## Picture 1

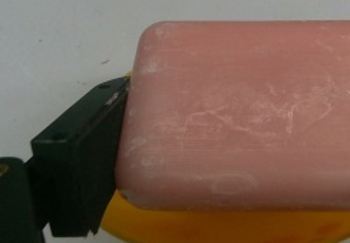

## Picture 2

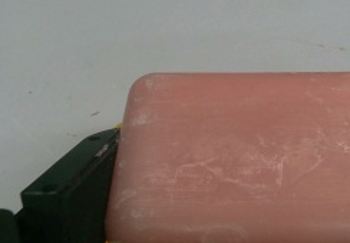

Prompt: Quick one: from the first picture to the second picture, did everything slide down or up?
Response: down

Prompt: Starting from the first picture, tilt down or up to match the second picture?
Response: up

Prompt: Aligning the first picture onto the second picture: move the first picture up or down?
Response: down

